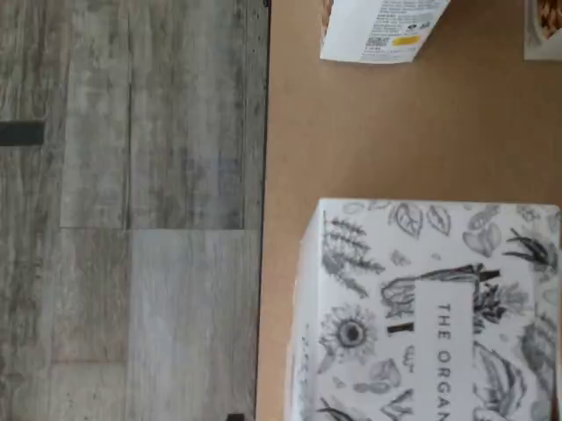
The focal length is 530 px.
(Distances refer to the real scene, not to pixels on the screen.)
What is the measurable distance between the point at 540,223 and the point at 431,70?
8.55 inches

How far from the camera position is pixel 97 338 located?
15.08 inches

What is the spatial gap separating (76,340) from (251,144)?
19.1 cm

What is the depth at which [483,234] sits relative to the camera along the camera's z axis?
13.7cm

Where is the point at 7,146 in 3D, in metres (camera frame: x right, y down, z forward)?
(-0.209, -0.055, 0.397)

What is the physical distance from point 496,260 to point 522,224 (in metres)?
0.012

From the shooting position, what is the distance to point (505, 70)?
334 mm

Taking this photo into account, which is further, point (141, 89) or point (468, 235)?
point (141, 89)

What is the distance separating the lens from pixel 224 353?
1.264 feet

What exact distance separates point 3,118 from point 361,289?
36.4 centimetres

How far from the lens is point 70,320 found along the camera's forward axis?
38.4cm

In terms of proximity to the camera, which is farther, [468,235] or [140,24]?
[140,24]

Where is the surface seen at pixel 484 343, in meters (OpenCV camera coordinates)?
(0.048, 0.030, 0.132)

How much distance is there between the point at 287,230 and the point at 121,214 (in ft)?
0.468

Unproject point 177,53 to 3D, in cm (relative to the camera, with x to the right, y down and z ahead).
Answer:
(-8.5, -12.8, 40.8)

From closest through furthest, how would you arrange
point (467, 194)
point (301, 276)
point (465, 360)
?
point (465, 360), point (301, 276), point (467, 194)

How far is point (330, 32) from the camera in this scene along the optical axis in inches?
11.42

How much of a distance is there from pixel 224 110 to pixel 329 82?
0.343 ft

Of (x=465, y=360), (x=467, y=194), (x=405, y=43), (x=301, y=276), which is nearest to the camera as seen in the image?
(x=465, y=360)

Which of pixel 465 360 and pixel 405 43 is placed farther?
pixel 405 43

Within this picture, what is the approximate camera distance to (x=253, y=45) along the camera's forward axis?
41.0cm

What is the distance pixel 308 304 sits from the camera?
0.167 metres

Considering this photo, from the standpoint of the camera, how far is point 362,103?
0.330 meters
